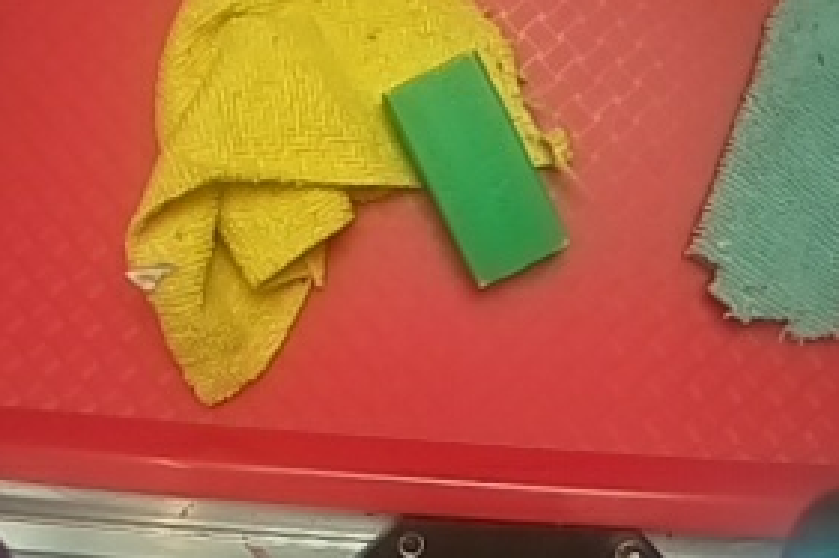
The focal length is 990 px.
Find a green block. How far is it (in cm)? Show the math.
Position in the image: (476, 171)
Endpoints: (427, 71), (525, 266)
Size in the image = √((525 - 427)² + (266 - 71)²) = 218 px
Physical size ≈ 6.0 cm
Distance = focal length × physical size / size in the image = 990 × 6.0 / 218 = 27.2 cm
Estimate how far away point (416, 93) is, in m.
0.272
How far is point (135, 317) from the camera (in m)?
0.289
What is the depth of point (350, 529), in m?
0.279
